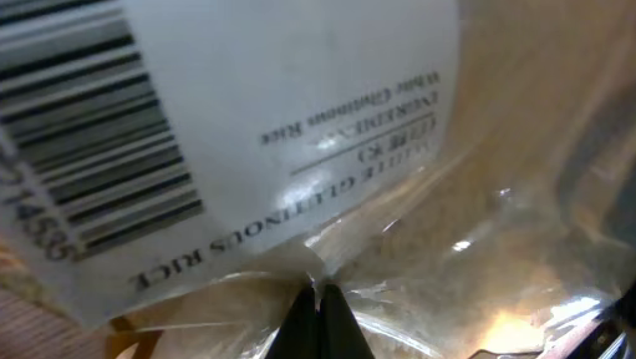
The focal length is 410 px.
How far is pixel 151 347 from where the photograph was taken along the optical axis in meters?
0.10

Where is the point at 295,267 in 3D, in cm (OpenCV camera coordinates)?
(-0.6, 2.3, 10.6)

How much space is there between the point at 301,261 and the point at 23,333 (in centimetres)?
6.1

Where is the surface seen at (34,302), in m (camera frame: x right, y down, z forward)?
(-0.058, 0.025, 0.083)

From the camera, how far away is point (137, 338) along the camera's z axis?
98mm

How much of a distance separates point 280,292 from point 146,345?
0.114ft

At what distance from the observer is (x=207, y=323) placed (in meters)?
0.10

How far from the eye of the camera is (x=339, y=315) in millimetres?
80

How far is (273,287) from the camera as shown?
0.342ft

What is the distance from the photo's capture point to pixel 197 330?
0.333ft

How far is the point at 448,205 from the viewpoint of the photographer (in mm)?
123

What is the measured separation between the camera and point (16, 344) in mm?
83

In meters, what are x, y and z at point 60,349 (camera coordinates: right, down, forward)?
(-0.056, 0.037, 0.090)

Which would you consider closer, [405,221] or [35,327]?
[35,327]

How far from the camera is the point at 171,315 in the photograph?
0.10 metres

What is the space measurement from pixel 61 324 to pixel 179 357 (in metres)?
0.03

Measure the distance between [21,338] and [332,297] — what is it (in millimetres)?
64

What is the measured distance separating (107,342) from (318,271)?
0.05m
